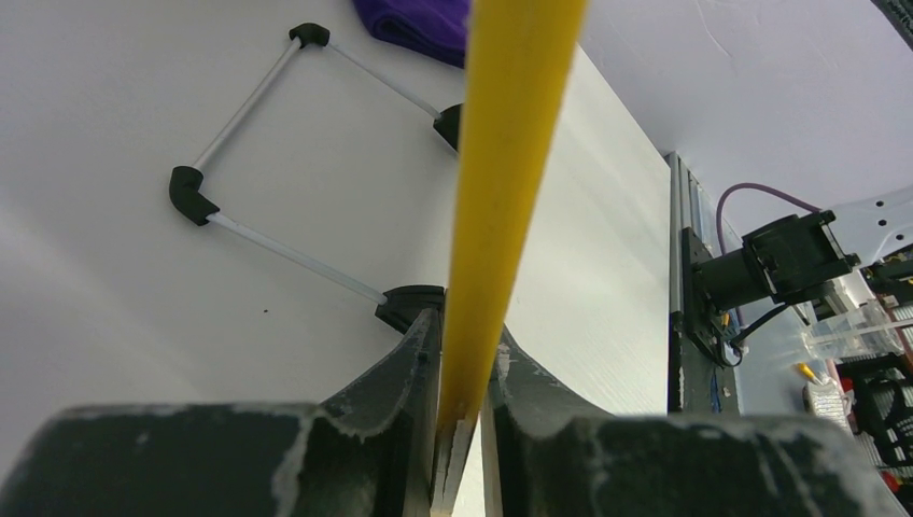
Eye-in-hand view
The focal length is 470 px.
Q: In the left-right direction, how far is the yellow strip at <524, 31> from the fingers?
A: Right by 0.7 centimeters.
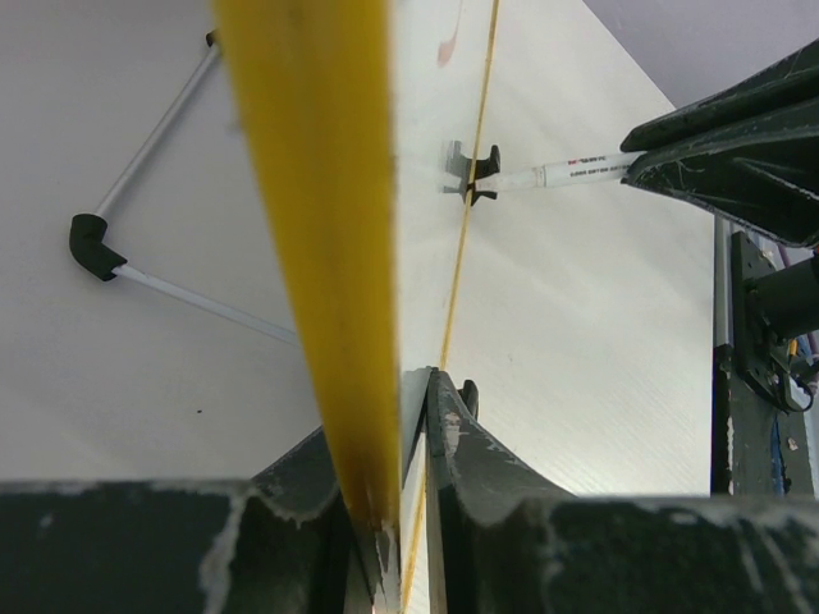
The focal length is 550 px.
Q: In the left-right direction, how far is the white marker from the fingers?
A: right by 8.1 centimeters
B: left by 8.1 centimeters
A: A
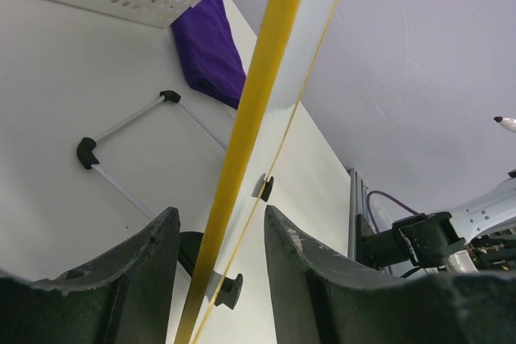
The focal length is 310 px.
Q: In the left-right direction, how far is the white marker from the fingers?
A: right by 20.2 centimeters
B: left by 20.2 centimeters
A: A
